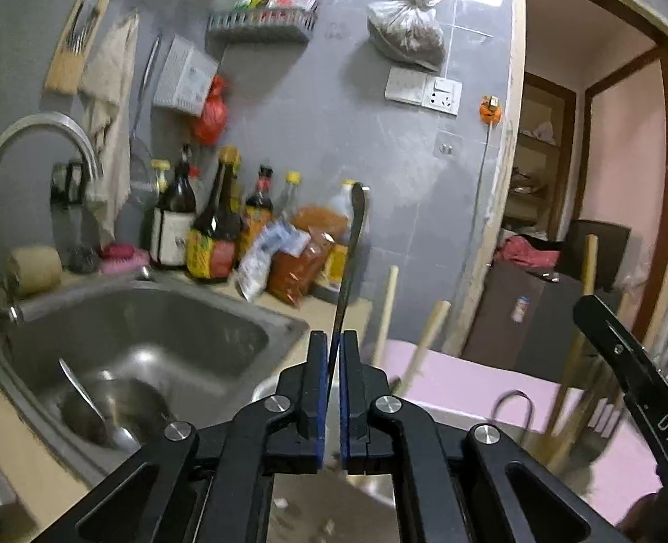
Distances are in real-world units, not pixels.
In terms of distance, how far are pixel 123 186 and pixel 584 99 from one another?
2421mm

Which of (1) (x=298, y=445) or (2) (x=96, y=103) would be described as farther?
(2) (x=96, y=103)

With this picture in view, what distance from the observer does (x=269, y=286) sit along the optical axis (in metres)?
0.619

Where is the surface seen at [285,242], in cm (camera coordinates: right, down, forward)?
(-9.3, -5.6, 61.3)

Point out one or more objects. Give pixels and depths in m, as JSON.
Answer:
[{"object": "grey tiled wall", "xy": [330, 104], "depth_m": 0.677}, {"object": "hanging bag", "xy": [405, 29], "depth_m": 0.525}, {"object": "sink", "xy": [136, 340], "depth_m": 0.515}, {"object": "doorway", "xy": [591, 157], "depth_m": 1.355}, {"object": "pink cloth", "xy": [466, 387], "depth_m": 0.416}, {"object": "bottles", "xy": [214, 241], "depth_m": 0.560}]

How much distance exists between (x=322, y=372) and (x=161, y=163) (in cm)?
69.0

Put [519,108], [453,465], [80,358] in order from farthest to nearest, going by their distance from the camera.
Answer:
[519,108] → [80,358] → [453,465]

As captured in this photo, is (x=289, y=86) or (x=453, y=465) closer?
(x=453, y=465)

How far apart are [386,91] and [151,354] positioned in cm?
74.5

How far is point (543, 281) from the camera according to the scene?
0.986m

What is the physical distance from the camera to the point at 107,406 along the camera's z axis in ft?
1.215

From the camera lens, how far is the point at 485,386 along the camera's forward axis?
16.66 inches

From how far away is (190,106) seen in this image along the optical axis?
1.907 ft

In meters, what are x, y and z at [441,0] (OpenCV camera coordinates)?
(0.275, -0.680, 0.562)

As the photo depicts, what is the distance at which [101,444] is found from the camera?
30.7 centimetres

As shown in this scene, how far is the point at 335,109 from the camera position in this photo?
0.677 meters

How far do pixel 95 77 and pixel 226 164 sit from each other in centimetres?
31.1

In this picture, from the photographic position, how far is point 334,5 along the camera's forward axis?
0.618 m
